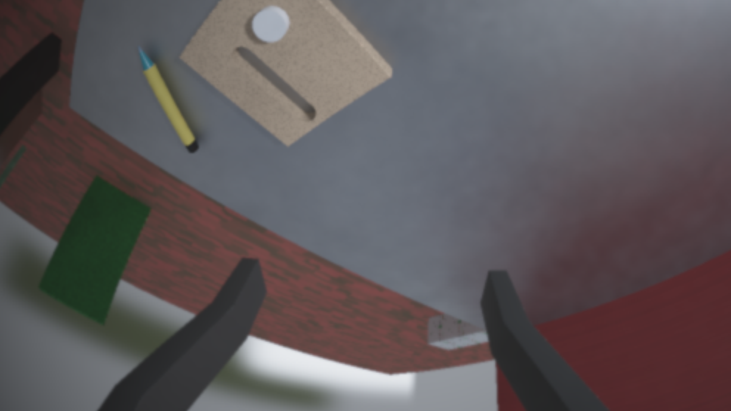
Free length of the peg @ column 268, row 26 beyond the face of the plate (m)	0.006 m
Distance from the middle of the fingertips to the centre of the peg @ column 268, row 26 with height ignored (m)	0.093 m
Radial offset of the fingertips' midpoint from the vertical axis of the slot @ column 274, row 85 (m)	0.076 m
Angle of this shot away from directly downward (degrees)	53 degrees
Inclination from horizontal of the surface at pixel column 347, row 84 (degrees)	0 degrees
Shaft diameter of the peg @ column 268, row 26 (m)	0.020 m
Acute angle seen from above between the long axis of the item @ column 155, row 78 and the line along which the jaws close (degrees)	84 degrees
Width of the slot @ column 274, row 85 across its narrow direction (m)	0.016 m
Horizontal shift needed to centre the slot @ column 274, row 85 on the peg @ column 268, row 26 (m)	0.044 m
